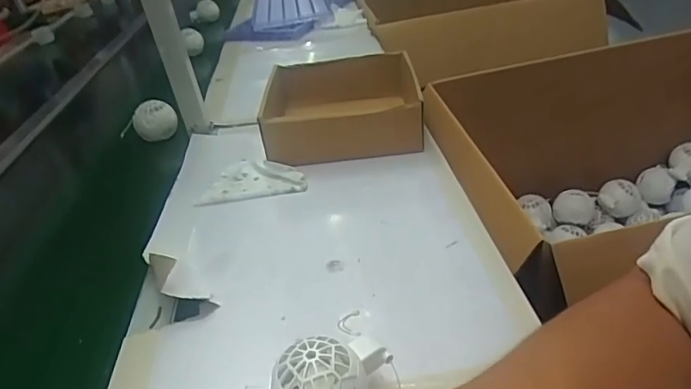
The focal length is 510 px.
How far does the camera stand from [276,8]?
1496 mm

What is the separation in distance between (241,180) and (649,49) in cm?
62.7

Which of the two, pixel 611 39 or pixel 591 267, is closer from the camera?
pixel 591 267

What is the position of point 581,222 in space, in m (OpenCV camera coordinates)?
(0.385, 0.045, 0.825)

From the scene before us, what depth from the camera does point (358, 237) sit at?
0.499 meters

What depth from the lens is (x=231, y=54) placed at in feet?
3.616

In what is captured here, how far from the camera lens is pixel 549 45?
122.1 centimetres

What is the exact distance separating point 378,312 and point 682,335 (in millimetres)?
212

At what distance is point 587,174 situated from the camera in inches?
33.75

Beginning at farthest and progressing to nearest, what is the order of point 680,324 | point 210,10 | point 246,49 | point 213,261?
point 210,10, point 246,49, point 213,261, point 680,324

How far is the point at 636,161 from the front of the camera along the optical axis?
33.62 inches

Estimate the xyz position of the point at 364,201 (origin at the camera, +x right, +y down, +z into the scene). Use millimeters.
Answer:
(21, 8, 550)

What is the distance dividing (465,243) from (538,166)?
0.456m

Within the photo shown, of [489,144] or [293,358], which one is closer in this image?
[293,358]

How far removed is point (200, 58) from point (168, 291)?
0.939 metres

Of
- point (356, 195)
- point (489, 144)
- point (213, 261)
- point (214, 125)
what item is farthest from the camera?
point (489, 144)

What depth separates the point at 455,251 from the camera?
0.469m

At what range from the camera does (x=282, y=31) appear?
1096mm

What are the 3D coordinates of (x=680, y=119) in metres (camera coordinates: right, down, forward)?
(0.546, -0.122, 0.821)

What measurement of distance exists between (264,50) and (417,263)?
0.765m

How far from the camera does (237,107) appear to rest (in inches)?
36.42

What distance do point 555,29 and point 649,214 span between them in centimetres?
54.6

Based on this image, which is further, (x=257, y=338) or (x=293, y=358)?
(x=257, y=338)
